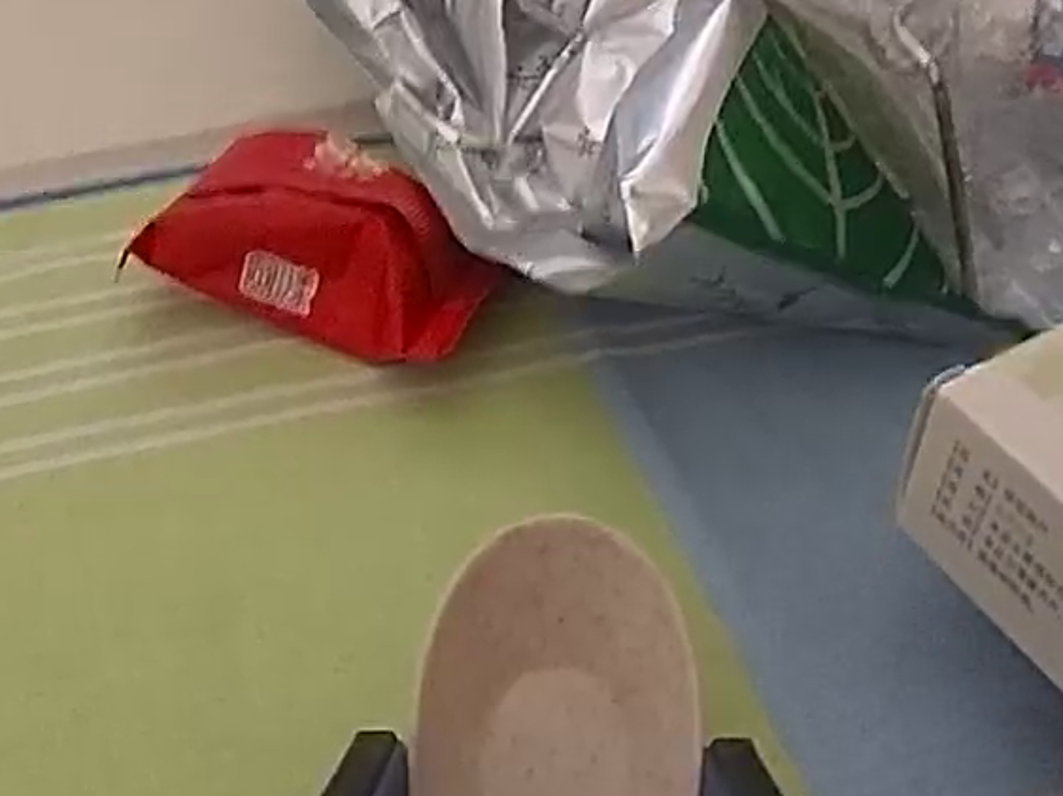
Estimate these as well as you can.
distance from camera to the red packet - 23.1 centimeters.
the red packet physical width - 3.3 centimeters.
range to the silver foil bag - 24.7 centimeters.
